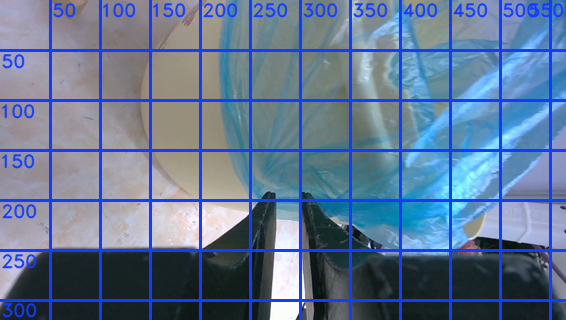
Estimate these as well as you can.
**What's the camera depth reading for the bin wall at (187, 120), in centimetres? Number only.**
20.2

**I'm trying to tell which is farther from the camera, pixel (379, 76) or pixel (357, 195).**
pixel (357, 195)

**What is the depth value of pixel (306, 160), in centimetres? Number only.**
13.8

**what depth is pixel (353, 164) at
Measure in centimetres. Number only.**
12.6

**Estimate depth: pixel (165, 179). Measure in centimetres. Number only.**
28.5

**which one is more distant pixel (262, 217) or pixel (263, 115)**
pixel (263, 115)

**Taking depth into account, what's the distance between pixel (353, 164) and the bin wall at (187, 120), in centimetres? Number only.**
12.8

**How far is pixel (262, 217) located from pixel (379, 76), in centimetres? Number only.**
6.8

